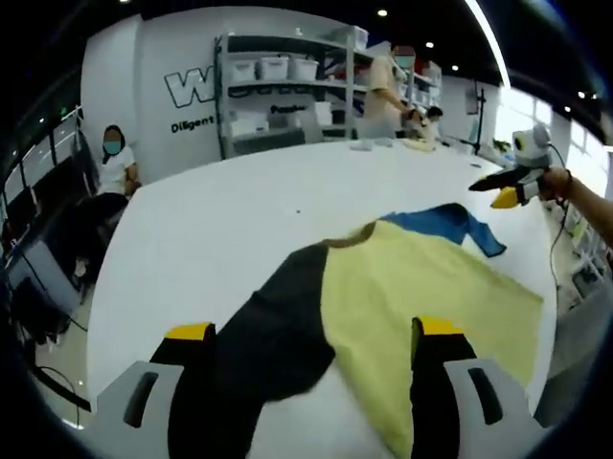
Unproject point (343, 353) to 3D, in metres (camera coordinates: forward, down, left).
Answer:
(0.169, 0.121, -0.032)

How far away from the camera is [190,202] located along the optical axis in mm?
486

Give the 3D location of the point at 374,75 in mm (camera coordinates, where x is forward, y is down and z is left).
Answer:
(1093, -1101, -459)

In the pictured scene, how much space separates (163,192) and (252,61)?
172.3cm

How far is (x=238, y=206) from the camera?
456 mm

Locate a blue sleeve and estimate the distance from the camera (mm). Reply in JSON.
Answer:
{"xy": [450, 222], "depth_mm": 388}

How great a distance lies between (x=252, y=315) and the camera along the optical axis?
0.22 meters

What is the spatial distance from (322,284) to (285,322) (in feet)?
0.25

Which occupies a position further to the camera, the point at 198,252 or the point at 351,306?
the point at 198,252

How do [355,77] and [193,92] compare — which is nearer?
[193,92]

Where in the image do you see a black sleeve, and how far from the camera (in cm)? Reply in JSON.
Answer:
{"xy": [273, 339], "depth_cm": 18.9}

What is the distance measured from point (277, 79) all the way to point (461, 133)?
14.980ft

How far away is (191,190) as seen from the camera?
557 mm

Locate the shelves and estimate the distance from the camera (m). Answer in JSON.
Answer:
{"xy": [332, 85], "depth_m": 1.900}

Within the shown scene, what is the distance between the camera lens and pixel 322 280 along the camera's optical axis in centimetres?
26.8

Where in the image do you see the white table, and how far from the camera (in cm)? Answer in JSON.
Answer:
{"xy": [220, 206], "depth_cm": 46.0}

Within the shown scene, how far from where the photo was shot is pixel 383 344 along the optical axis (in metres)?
0.18

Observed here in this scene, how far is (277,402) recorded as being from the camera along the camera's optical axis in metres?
0.14

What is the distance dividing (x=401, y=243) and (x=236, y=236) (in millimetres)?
298

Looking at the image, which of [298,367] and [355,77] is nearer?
[298,367]

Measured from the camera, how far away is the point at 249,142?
7.242 feet
